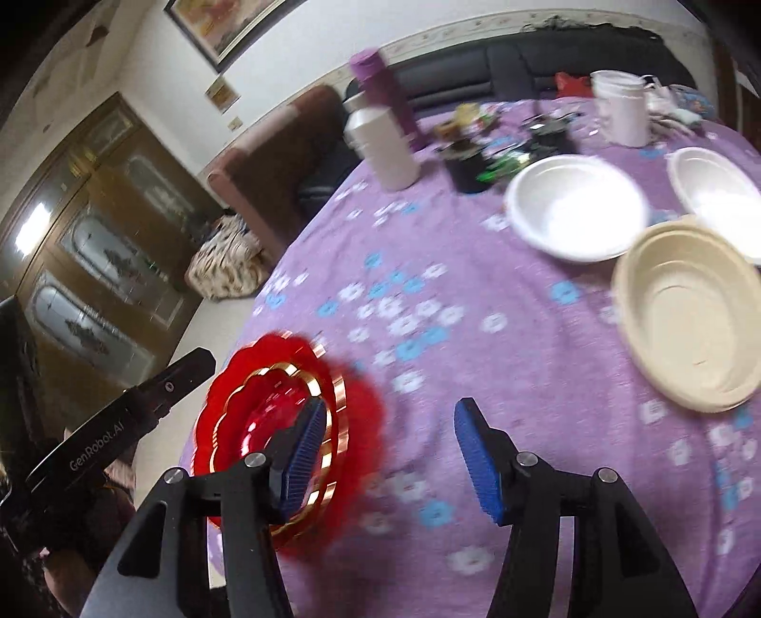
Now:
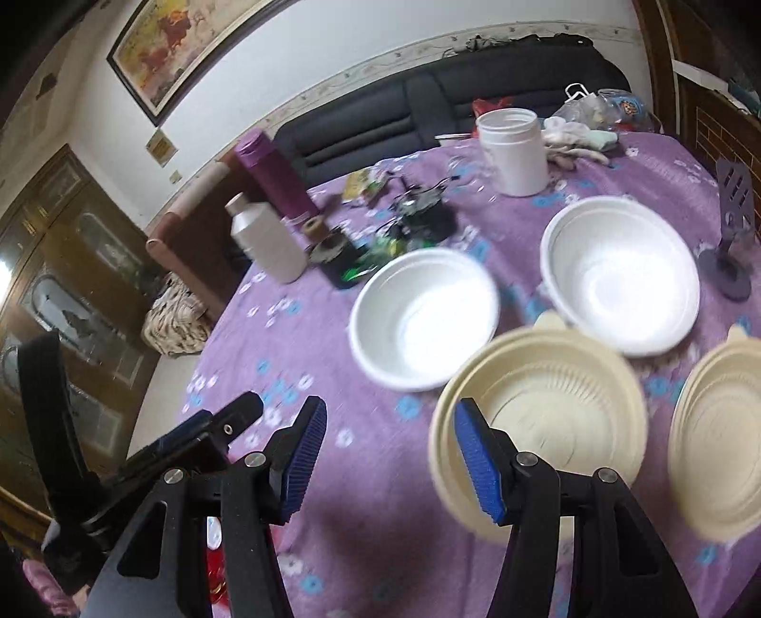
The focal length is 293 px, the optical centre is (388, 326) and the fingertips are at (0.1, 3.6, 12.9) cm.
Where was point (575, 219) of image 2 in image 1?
[689, 160]
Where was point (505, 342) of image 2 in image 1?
[666, 228]
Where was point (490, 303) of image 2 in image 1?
[641, 201]
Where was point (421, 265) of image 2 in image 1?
[569, 167]
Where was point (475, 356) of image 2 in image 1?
[644, 234]
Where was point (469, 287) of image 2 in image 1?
[615, 188]
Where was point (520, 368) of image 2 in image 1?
[672, 261]
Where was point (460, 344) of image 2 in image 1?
[613, 232]
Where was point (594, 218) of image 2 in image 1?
[703, 165]
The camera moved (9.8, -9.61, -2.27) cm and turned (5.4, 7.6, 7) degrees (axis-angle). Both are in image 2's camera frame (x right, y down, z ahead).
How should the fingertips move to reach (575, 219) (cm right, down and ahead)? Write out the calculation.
Match in image 1: (689, 160)
Lens distortion: too large to triangulate
Estimated depth ≈ 21.5 cm
Right of the camera ≈ 17.1 cm
Down from the camera ≈ -9.9 cm
Offset = (right, down, depth) - fingertips = (17.1, -9.9, 21.5) - (0.1, 3.6, 12.9) = (17.0, -13.5, 8.6) cm
Between the fingers? no
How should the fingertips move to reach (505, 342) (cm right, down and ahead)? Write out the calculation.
Match in image 1: (666, 228)
Lens distortion: too large to triangulate
Estimated depth ≈ 19.8 cm
Right of the camera ≈ 8.4 cm
Down from the camera ≈ 1.1 cm
Offset = (right, down, depth) - fingertips = (8.4, 1.1, 19.8) - (0.1, 3.6, 12.9) = (8.3, -2.5, 6.9) cm
Between the fingers? no
